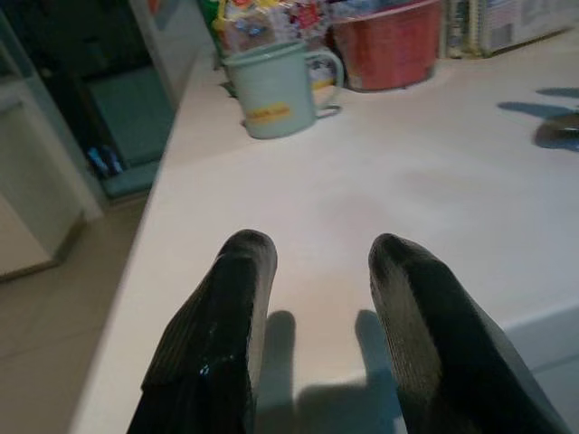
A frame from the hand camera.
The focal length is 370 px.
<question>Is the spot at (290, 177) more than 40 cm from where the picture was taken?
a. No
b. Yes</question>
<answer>a</answer>
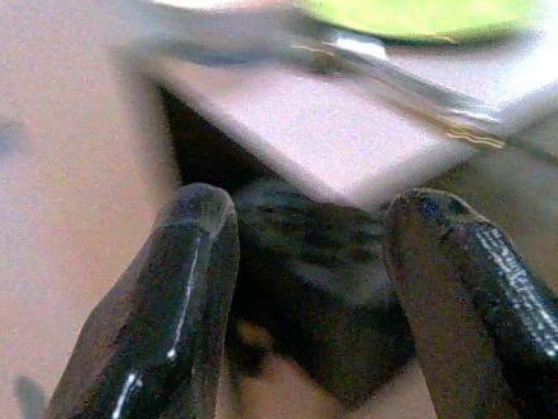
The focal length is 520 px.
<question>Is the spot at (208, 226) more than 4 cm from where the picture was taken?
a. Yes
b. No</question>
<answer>a</answer>
